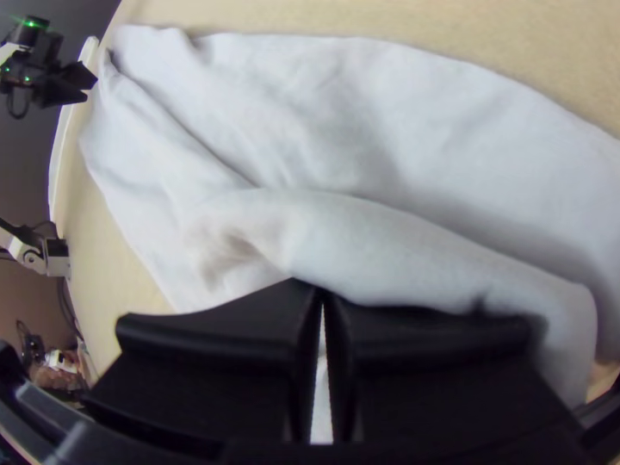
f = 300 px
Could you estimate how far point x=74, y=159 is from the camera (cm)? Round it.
47 centimetres
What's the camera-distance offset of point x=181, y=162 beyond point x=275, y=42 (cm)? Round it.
4 centimetres
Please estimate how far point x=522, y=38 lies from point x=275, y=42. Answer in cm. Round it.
11 centimetres
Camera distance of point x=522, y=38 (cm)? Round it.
8 centimetres
